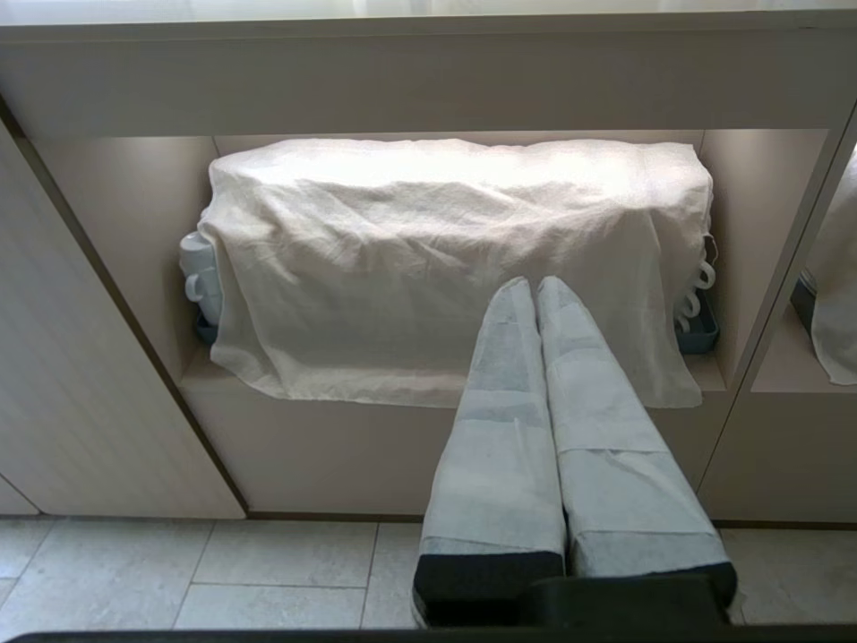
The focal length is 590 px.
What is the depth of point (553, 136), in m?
0.923
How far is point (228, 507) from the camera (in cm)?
107.7
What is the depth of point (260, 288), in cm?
84.4
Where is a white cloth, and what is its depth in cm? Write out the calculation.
Location: (373, 234)
Edges: (219, 272), (696, 275)
Size in pixels = √((696 - 219)² + (275 - 272)²) = 477 px
True size ≈ 67.4 cm
Distance from the camera = focal length · true size / size in pixels = 590 · 67.4 / 477 = 83.4 cm
